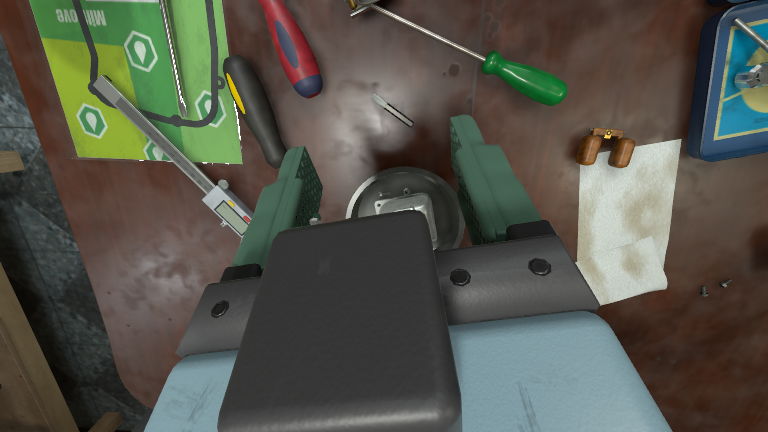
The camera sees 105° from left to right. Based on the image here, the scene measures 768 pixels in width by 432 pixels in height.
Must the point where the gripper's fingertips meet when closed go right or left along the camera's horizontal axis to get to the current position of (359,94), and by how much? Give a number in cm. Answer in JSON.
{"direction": "left", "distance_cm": 2.4}

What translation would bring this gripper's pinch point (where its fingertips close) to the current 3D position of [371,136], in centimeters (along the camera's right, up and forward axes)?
(-1.2, 5.5, 16.7)

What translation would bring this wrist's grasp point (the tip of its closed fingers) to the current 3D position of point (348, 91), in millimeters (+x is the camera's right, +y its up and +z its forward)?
(-35, 98, 153)

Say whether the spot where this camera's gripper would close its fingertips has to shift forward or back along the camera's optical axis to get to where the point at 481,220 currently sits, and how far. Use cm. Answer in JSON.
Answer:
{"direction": "back", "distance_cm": 6.0}

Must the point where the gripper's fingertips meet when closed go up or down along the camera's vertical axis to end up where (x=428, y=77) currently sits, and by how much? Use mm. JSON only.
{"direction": "up", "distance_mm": 109}

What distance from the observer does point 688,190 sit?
1.064 feet

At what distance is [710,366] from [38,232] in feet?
6.71

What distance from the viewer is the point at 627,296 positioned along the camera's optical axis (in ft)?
1.17

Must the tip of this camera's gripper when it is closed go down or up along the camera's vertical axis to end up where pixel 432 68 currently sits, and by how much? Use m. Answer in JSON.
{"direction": "up", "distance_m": 0.116}

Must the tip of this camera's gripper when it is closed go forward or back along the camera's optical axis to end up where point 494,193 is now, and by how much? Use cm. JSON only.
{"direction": "back", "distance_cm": 5.6}

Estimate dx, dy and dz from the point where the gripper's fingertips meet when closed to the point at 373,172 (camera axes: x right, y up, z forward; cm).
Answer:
(-1.0, 1.7, 18.0)

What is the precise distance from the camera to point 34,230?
1.21 meters

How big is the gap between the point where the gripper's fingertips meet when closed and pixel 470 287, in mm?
103

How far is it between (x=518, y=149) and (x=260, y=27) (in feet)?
0.96

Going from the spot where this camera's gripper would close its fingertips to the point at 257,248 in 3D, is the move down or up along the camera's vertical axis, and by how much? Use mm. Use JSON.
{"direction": "down", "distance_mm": 43}

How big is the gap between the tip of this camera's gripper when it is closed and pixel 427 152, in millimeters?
181

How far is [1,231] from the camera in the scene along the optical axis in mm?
1223

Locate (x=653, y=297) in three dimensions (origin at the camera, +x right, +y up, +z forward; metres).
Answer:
(0.339, -0.103, 0.371)

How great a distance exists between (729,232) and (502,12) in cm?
35.9

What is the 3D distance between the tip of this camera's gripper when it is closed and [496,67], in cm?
19.5
